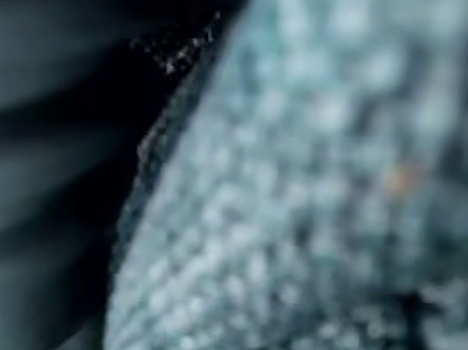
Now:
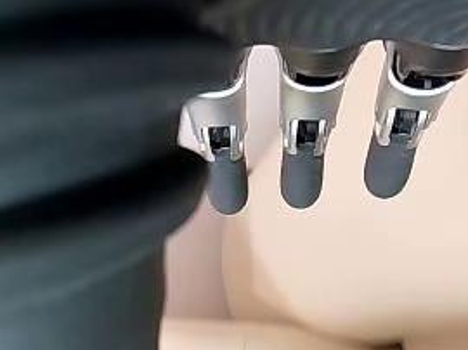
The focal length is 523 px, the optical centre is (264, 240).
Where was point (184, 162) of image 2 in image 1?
on the gripper
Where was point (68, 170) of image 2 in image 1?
on the gripper
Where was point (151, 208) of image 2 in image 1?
on the gripper
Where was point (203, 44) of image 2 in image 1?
on the gripper
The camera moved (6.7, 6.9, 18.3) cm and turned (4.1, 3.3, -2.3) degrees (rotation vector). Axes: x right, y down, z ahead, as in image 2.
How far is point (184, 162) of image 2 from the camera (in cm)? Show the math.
In image 1: it moves with the camera, so can't triangulate
Estimated depth ≈ 6.4 cm
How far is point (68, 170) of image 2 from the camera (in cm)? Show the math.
In image 1: it moves with the camera, so can't triangulate
Estimated depth ≈ 5.4 cm
